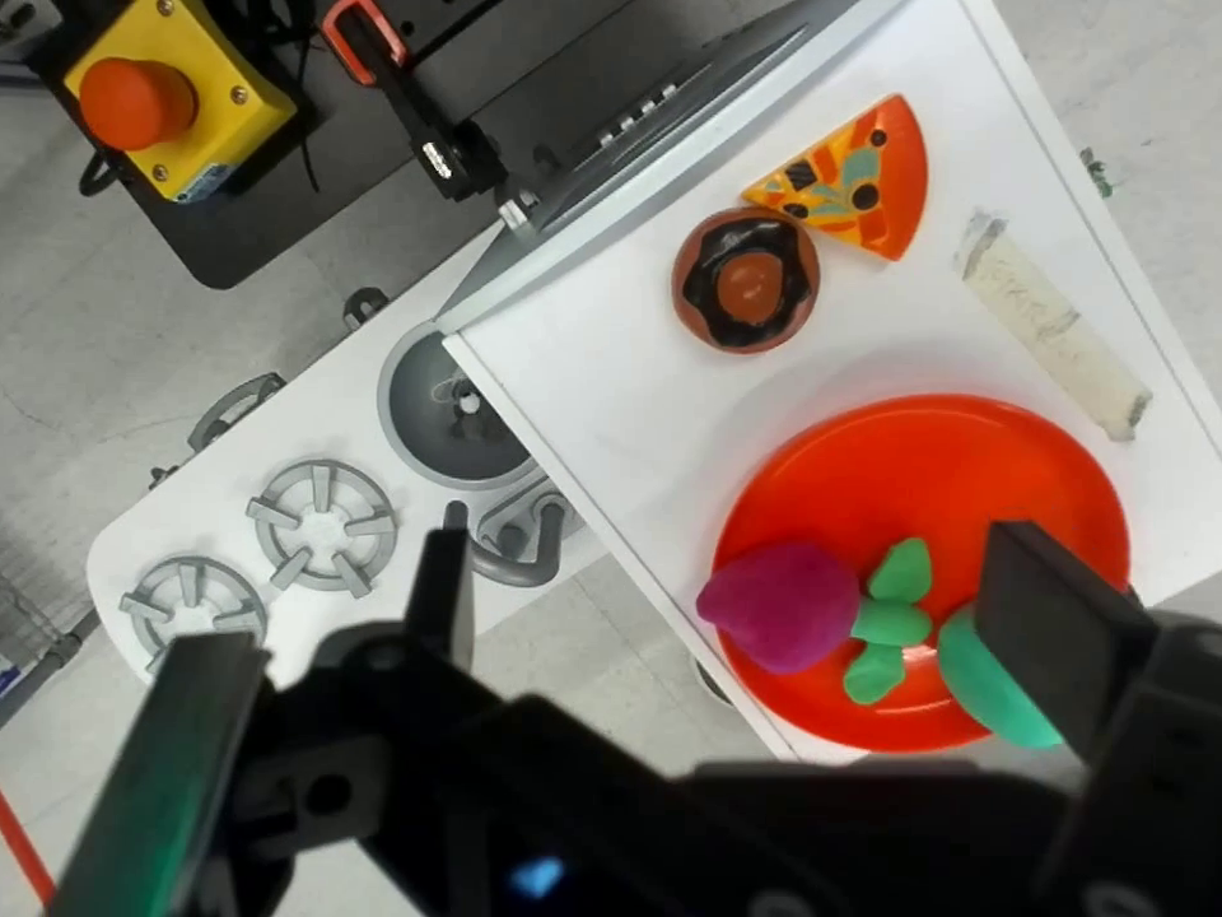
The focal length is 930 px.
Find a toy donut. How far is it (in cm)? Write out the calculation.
Location: (746, 285)
Edge pixels: (672, 280), (819, 280)
Size in the image = 819 − 672 = 147 px
Physical size ≈ 5.8 cm
Distance from the camera = focal length × physical size ÷ size in the image = 930 × 5.8 ÷ 147 = 36.7 cm
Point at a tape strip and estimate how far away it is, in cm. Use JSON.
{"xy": [1060, 326], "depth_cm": 39.6}
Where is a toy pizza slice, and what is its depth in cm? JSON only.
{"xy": [862, 177], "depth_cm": 36.5}
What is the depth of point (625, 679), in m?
1.44
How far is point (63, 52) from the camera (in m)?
0.48
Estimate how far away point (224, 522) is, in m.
0.87
